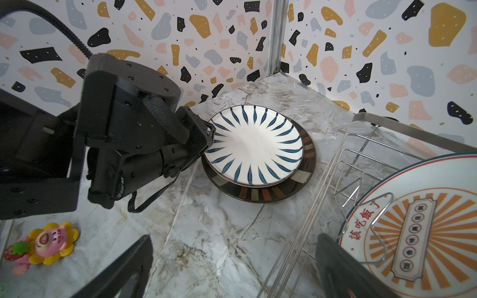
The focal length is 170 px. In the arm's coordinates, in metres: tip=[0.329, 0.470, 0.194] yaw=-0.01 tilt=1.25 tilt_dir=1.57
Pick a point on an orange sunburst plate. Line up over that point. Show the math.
Orange sunburst plate: pixel (423, 232)
Where the gripper would land: (240, 288)
Offset right in the picture ≈ 0.182 m
Offset up in the picture ≈ 0.027 m
Picture right, in the arm's axes = (cos(yaw), sin(yaw)) = (cos(-0.01), sin(-0.01)) = (1.000, -0.010)
Picture up, in the arm's axes = (-sin(yaw), cos(yaw)) = (0.010, 1.000)
Move = offset right · picture right + offset up · picture up = 0.182 · (1.000, -0.010) + 0.027 · (0.010, 1.000) = (0.182, 0.025) m
New position = tip + move = (0.329, 0.470) + (0.182, 0.025) = (0.511, 0.495) m
Distance to move = √(0.182² + 0.025²) = 0.184 m
Lined up already (within 0.02 m)? 0.184 ≥ 0.02, so no
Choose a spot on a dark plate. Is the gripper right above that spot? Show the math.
Dark plate: pixel (260, 193)
Where the gripper would land: (240, 288)
Offset right in the picture ≈ 0.037 m
Offset up in the picture ≈ 0.110 m
Picture right, in the arm's axes = (cos(yaw), sin(yaw)) = (cos(-0.01), sin(-0.01)) = (1.000, -0.010)
Picture up, in the arm's axes = (-sin(yaw), cos(yaw)) = (0.010, 1.000)
Move = offset right · picture right + offset up · picture up = 0.037 · (1.000, -0.010) + 0.110 · (0.010, 1.000) = (0.038, 0.110) m
New position = tip + move = (0.329, 0.470) + (0.038, 0.110) = (0.367, 0.580) m
Distance to move = √(0.038² + 0.110²) = 0.116 m
Lined up (within 0.02 m)? 0.116 ≥ 0.02, so no
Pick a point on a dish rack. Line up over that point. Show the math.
Dish rack: pixel (361, 144)
Where the gripper would land: (240, 288)
Offset right in the picture ≈ 0.269 m
Offset up in the picture ≈ 0.222 m
Picture right, in the arm's axes = (cos(yaw), sin(yaw)) = (cos(-0.01), sin(-0.01)) = (1.000, -0.010)
Picture up, in the arm's axes = (-sin(yaw), cos(yaw)) = (0.010, 1.000)
Move = offset right · picture right + offset up · picture up = 0.269 · (1.000, -0.010) + 0.222 · (0.010, 1.000) = (0.271, 0.219) m
New position = tip + move = (0.329, 0.470) + (0.271, 0.219) = (0.600, 0.689) m
Distance to move = √(0.271² + 0.219²) = 0.348 m
Lined up already (within 0.02 m)? 0.348 ≥ 0.02, so no
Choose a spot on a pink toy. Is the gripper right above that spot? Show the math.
Pink toy: pixel (43, 242)
Where the gripper would land: (240, 288)
Offset right in the picture ≈ -0.278 m
Offset up in the picture ≈ 0.050 m
Picture right, in the arm's axes = (cos(yaw), sin(yaw)) = (cos(-0.01), sin(-0.01)) = (1.000, -0.010)
Picture up, in the arm's axes = (-sin(yaw), cos(yaw)) = (0.010, 1.000)
Move = offset right · picture right + offset up · picture up = -0.278 · (1.000, -0.010) + 0.050 · (0.010, 1.000) = (-0.278, 0.053) m
New position = tip + move = (0.329, 0.470) + (-0.278, 0.053) = (0.051, 0.523) m
Distance to move = √((-0.278)² + 0.053²) = 0.283 m
Lined up (within 0.02 m)? 0.283 ≥ 0.02, so no
